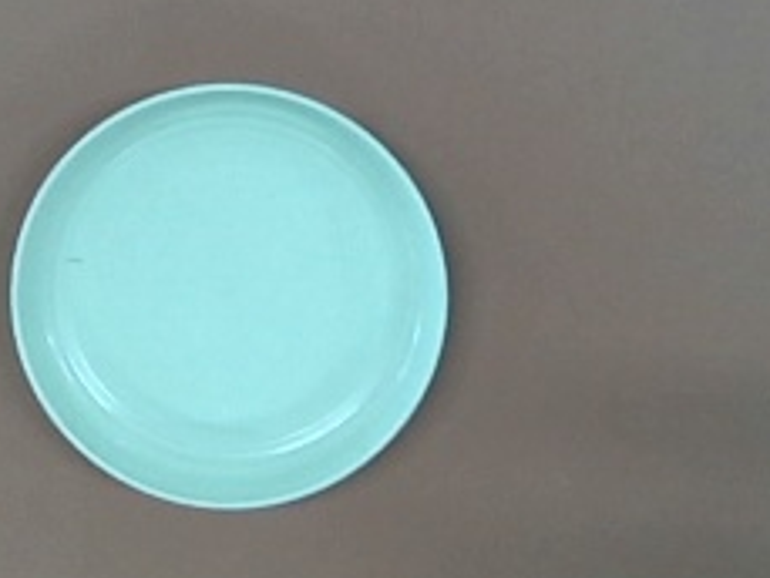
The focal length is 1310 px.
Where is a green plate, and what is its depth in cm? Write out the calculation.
Pixel: (230, 287)
Opposite edges: (11, 295), (445, 295)
Span in pixels = 445 - 11 = 434 px
Actual span ≈ 19.9 cm
Distance = focal length * actual span / span in pixels = 1310 * 19.9 / 434 = 60.1 cm
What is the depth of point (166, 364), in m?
0.622
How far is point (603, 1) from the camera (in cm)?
58.8
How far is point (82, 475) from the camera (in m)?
0.640
